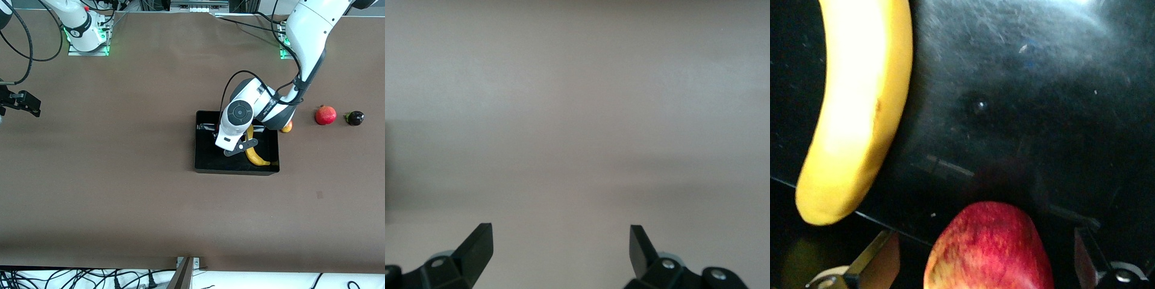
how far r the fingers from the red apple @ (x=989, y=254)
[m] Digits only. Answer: 0.016
